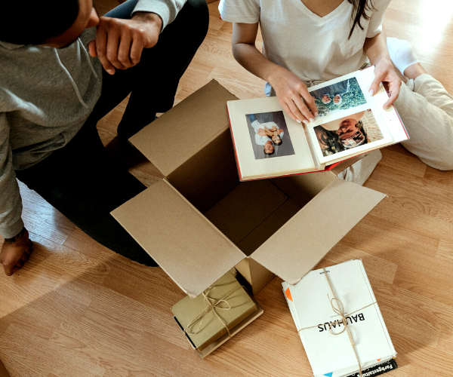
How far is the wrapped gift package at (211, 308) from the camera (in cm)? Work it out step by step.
Edges: (184, 334), (245, 288)
Actual size: about 19.1 cm
Size in the image = sqrt((245 - 184)^2 + (334 - 288)^2) = 76 px
Focal length: about 350 px
Distance from the camera = focal length * actual size / size in the image = 350 * 19.1 / 76 = 88.0 cm
